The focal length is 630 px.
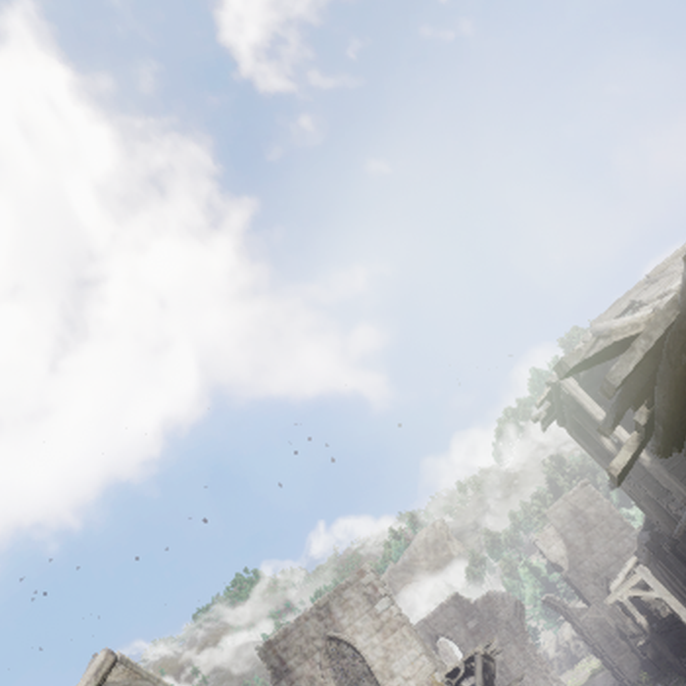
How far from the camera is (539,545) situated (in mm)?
53746

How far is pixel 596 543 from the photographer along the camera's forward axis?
4886 cm

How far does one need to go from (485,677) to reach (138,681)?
17812mm

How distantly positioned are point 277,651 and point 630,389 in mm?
25924

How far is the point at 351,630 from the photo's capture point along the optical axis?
27.7 m

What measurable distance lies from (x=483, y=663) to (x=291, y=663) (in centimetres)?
788

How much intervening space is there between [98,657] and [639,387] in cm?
1211

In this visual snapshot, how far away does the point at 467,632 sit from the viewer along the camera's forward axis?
4870 cm

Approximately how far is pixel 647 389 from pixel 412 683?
23283mm

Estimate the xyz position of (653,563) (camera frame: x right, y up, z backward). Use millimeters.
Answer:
(14556, -10289, -32549)

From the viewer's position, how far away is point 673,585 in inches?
1257

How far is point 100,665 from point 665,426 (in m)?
11.5

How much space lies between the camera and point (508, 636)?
4817cm

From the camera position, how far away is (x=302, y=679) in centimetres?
2732

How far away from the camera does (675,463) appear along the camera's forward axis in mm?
23303

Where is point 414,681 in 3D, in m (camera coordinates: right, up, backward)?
(2.60, -13.10, -26.27)

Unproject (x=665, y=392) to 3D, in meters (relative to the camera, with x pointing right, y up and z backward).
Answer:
(3.23, -0.46, -6.79)

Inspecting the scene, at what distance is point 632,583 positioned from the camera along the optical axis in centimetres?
2008
